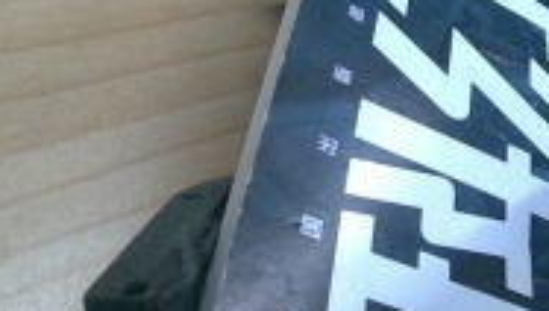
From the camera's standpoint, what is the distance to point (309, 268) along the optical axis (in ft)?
0.212

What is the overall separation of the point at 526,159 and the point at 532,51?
26 mm

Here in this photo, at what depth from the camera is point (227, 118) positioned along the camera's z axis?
148mm

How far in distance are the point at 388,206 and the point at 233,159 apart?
0.238ft

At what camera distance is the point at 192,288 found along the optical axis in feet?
0.234

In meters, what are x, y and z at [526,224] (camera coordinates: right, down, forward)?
(0.034, 0.009, 0.080)

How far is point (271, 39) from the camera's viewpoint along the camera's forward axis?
16.7 cm

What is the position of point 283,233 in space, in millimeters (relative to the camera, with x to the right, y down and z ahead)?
(1, 8, 66)

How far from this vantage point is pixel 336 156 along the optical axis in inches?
2.91

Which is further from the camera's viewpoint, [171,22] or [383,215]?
[171,22]

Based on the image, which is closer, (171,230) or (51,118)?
(171,230)

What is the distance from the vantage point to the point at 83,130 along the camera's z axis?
13.2 cm

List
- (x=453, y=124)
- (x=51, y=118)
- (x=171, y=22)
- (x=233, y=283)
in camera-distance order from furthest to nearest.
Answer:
1. (x=171, y=22)
2. (x=51, y=118)
3. (x=453, y=124)
4. (x=233, y=283)

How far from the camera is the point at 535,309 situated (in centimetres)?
7.3

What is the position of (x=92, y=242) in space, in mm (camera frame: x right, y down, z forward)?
(-32, 16, 120)

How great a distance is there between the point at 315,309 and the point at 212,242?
0.021m

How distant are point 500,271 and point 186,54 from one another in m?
0.098

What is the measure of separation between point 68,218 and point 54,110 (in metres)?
0.023

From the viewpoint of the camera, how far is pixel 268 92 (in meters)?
0.078

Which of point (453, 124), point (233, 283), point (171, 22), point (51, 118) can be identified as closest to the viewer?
point (233, 283)

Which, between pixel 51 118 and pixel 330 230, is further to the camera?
pixel 51 118

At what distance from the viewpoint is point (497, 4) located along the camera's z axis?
0.108 meters
